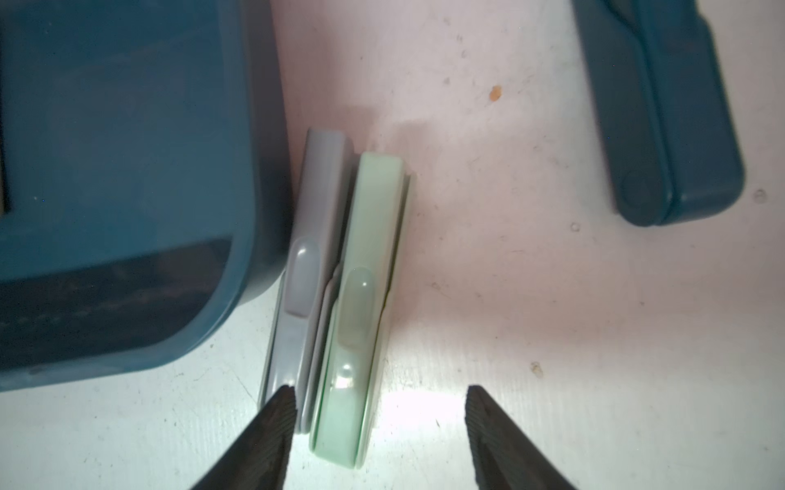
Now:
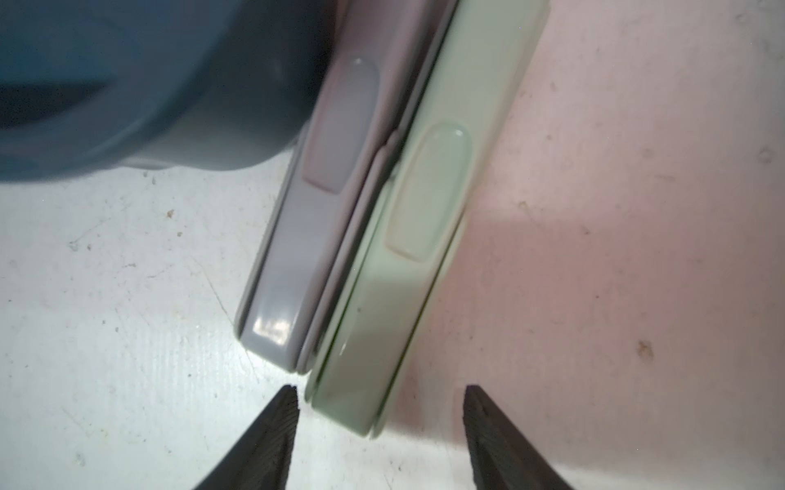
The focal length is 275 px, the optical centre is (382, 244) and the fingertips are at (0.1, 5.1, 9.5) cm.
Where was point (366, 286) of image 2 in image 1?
[333, 369]
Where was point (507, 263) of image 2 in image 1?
[433, 325]
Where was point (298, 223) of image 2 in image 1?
[287, 338]
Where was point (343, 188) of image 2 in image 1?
[310, 312]
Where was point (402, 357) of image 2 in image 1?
[363, 411]
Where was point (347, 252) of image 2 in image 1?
[319, 349]
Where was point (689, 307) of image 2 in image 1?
[556, 333]
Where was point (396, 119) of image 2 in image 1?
[336, 261]
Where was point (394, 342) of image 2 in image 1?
[356, 401]
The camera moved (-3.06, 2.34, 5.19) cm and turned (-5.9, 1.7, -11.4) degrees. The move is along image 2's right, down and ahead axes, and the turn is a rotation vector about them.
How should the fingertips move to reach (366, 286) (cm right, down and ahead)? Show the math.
In image 1: (333, 369)
Lens distortion: small
Corrected for the turn = (333, 369) rotated by (5.9, -1.7, 11.4) degrees = (306, 325)
Disparity in x = 306 - 366 = -60 px
Pixels from centre = 306 - 382 = -76 px
Depth = (focal length * move right - pixels from centre * move ahead) / disparity = (275 * (-3.06) - (-76) * 5.19) / (-60) = (-841.5 - (-394.44)) / (-60) = -447.06 / (-60) = 7.5 cm
Right of the camera = (x - centre x) * depth / focal length = (366 - 382) * 7.5 / 275 = -0.4 cm
Down from the camera = (y - centre y) * depth / focal length = (286 - 244) * 7.5 / 275 = 1.1 cm
From the fingertips = (right, down, depth) - fingertips = (-0.4, 1.1, 7.5) - (0.1, 5.1, 9.5) = (-0.5, -4.0, -2.0) cm
Between the fingers? no
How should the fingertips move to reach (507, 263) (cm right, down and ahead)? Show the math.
In image 1: (433, 325)
Lens distortion: small
Corrected for the turn = (433, 325) rotated by (5.9, -1.7, 11.4) degrees = (410, 302)
Disparity in x = 410 - 507 = -97 px
Pixels from centre = 410 - 382 = 28 px
Depth = (focal length * move right - pixels from centre * move ahead) / disparity = (275 * (-3.06) - 28 * 5.19) / (-97) = (-841.5 - 145.32) / (-97) = -986.82 / (-97) = 10.2 cm
Right of the camera = (x - centre x) * depth / focal length = (507 - 382) * 10.2 / 275 = 4.6 cm
Down from the camera = (y - centre y) * depth / focal length = (263 - 244) * 10.2 / 275 = 0.7 cm
From the fingertips = (right, down, depth) - fingertips = (4.6, 0.7, 10.2) - (0.1, 5.1, 9.5) = (4.5, -4.4, 0.7) cm
Between the fingers? no
